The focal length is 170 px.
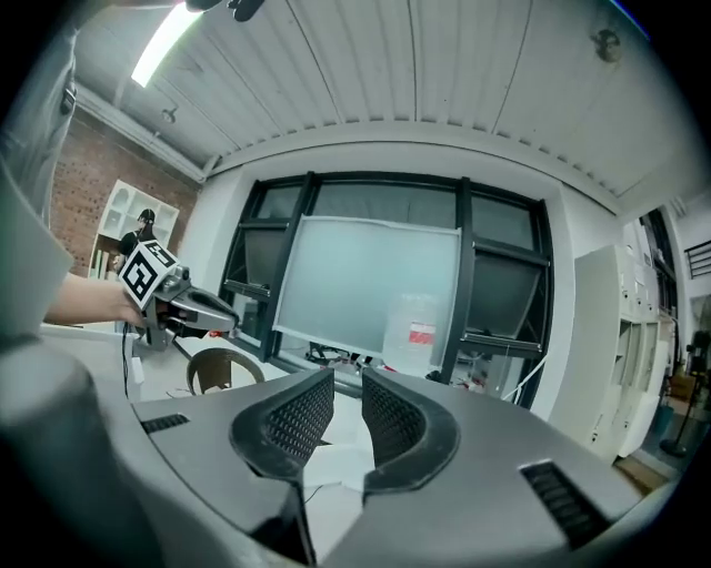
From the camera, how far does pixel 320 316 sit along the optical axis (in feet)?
4.92

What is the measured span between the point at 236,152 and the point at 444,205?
2687 millimetres

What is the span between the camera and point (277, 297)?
5.159 ft

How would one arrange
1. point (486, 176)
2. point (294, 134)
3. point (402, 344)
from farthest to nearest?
1. point (294, 134)
2. point (486, 176)
3. point (402, 344)

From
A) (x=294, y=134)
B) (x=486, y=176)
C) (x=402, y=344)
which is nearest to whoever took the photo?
(x=402, y=344)

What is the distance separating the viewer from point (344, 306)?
1460 millimetres

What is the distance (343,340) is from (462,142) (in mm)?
2012

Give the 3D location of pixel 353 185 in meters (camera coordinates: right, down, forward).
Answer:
(-0.024, -1.084, 1.691)

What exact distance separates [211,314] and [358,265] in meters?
1.31

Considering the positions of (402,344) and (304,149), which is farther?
(304,149)

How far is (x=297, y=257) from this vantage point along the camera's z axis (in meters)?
1.62

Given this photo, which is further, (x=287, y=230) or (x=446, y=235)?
(x=287, y=230)

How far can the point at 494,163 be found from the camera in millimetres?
998

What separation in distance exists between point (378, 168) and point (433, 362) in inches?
73.51

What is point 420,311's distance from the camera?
0.77 metres

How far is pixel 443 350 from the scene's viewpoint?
4.017ft

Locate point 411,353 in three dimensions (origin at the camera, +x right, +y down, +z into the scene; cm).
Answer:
(26.6, 33.1, 75.1)

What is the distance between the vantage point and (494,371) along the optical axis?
47.57 inches

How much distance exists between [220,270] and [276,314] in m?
0.98

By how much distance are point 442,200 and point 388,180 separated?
58.3 cm

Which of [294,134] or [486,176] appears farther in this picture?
[294,134]

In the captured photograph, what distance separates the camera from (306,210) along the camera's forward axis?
1711 millimetres

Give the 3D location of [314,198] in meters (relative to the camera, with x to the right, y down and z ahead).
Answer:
(-0.467, -0.984, 1.761)
